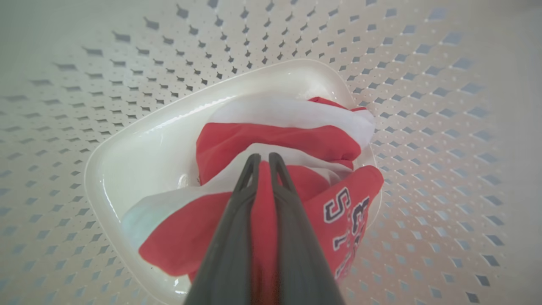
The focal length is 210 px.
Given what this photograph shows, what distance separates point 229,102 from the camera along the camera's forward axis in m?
0.19

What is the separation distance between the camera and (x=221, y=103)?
7.34 inches

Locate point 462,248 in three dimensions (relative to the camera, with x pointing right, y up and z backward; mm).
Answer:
(130, -68, -135)

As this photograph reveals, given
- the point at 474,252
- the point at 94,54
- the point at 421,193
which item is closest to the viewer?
the point at 94,54

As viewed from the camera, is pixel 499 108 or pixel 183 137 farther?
pixel 183 137

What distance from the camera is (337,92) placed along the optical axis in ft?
0.62

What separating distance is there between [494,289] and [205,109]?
0.24m

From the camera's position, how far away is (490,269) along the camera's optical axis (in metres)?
0.12

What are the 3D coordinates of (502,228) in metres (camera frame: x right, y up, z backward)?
(0.132, -0.046, -0.111)

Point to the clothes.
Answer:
(275, 140)

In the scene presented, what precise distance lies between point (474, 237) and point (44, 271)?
28.0 cm

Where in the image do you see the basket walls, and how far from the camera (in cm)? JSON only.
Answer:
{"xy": [127, 63], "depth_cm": 10.3}

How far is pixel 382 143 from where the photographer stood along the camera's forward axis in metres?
0.19

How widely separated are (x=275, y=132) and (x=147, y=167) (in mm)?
129

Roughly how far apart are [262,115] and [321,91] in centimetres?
6.0

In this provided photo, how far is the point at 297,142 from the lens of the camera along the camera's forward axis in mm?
160

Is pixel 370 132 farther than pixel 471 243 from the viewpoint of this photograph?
Yes

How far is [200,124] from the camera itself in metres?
0.19

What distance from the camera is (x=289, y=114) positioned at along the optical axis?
17.6 centimetres
